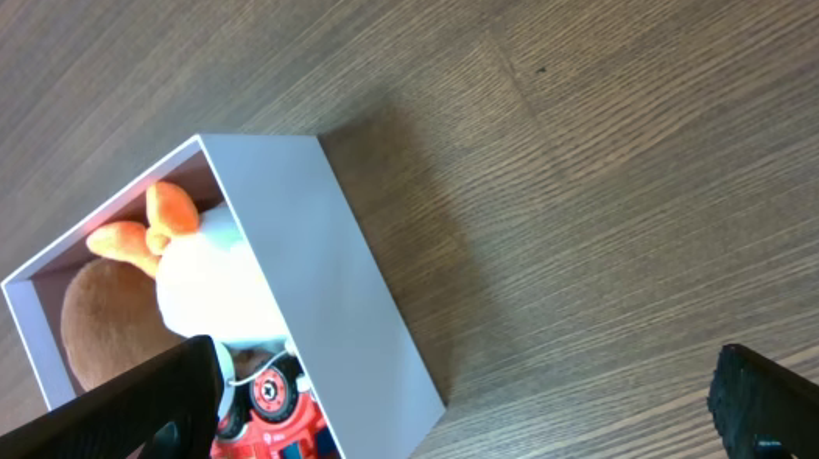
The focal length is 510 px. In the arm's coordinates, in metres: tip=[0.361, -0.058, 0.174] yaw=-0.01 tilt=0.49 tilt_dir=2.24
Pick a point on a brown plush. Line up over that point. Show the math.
Brown plush: at (114, 333)
Going straight down, the gripper lands at: (587, 224)
Error right in the image ≈ -0.258 m
Error up in the image ≈ -0.067 m
Image right, in the arm's axes = (cos(yaw), sin(yaw)) = (cos(-0.01), sin(-0.01)) = (1.000, -0.010)
Image up, in the arm's axes = (-sin(yaw), cos(yaw)) = (0.010, 1.000)
Move = error right * image right + error up * image up = -0.258 * (1.000, -0.010) + (-0.067) * (0.010, 1.000) = (-0.259, -0.064) m
New position = tip + move = (0.361, -0.058) + (-0.259, -0.064) = (0.102, -0.122) m
Length of the move = sqrt((-0.259)^2 + (-0.064)^2) = 0.267 m
Lined up before moving (within 0.02 m)? 0.267 >= 0.02, so no
